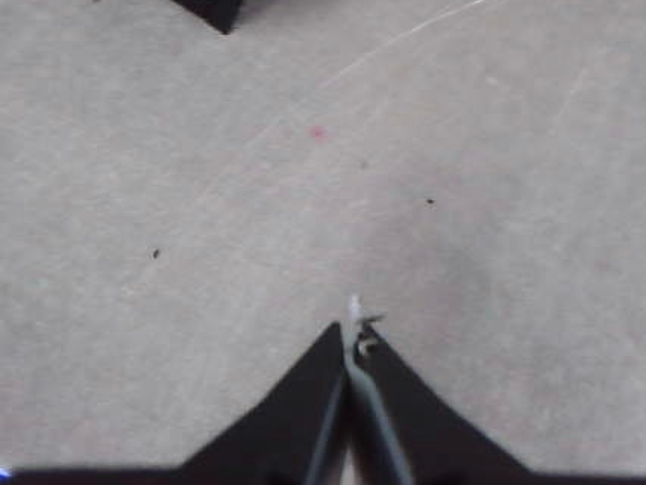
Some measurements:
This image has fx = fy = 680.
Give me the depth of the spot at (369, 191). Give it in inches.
17.7
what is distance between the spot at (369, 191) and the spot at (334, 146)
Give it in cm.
3.8
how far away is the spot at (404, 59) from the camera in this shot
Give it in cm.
48.9
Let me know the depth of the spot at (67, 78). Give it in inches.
15.7
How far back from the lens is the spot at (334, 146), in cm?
44.9
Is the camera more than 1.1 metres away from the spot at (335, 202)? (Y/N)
N
